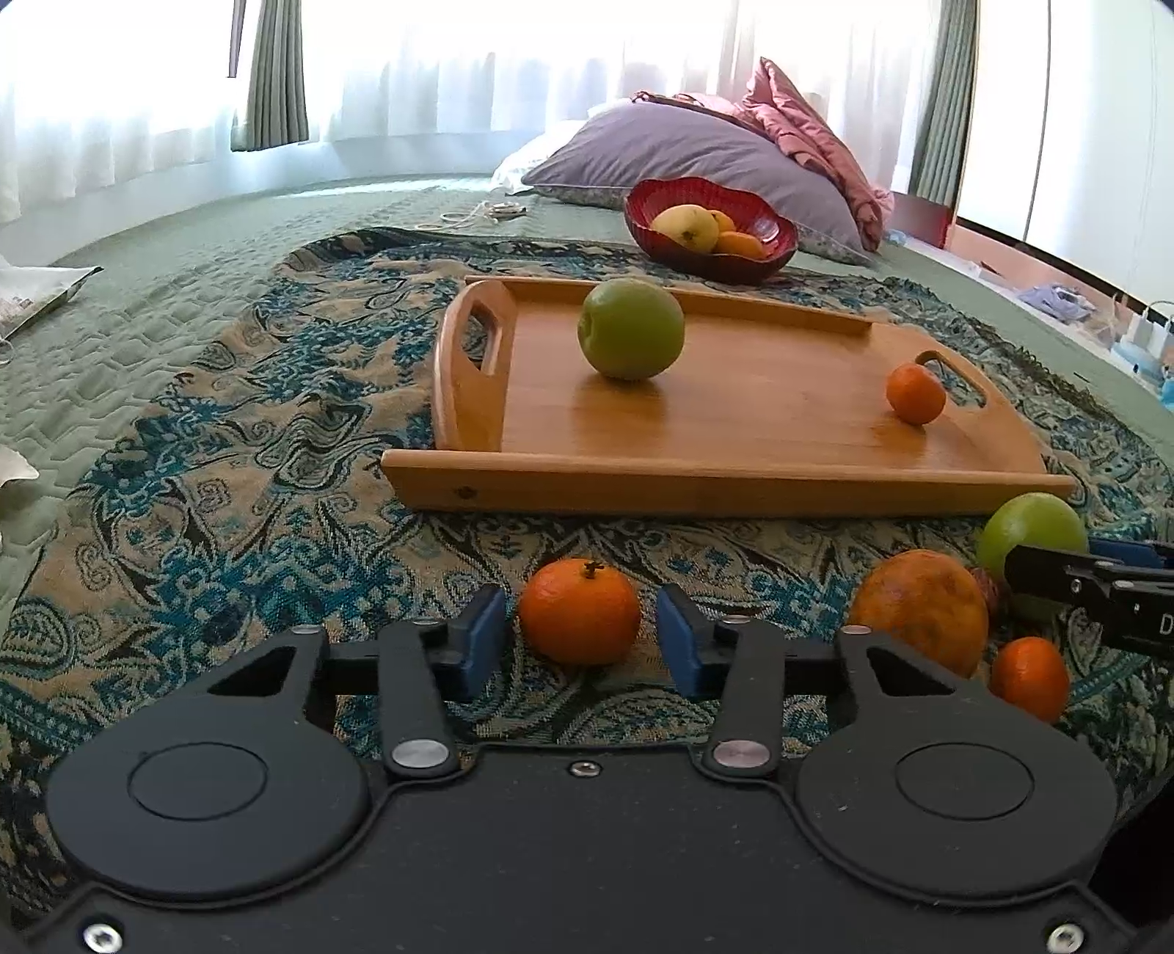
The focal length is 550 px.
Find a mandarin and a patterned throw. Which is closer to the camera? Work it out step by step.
Mandarin: pixel (580, 611), depth ≈ 14.7 cm
Patterned throw: pixel (243, 456), depth ≈ 22.9 cm
Depths: 14.7 < 22.9
Closer to the camera: mandarin
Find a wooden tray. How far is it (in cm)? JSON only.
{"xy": [734, 485], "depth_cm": 20.9}
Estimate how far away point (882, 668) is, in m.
0.08
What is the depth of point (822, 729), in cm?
13.7
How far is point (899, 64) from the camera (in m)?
1.25
